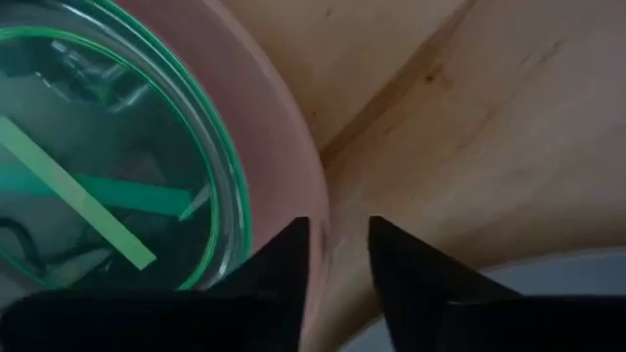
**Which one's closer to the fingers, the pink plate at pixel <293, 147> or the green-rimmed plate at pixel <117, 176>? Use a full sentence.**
From the fingertips, the nearer of the pink plate at pixel <293, 147> and the green-rimmed plate at pixel <117, 176> is the pink plate.

